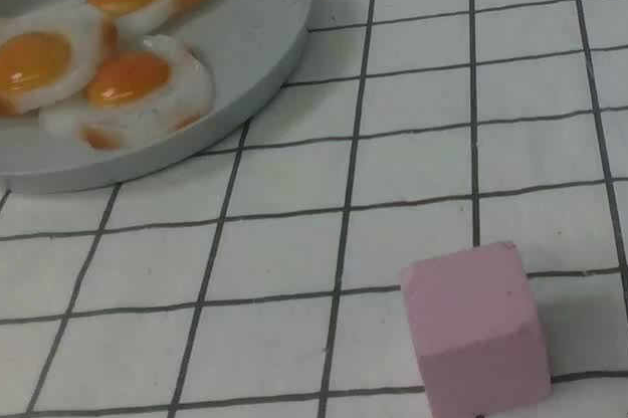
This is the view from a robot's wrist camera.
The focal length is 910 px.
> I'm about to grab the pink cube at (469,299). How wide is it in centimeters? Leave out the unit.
3.3
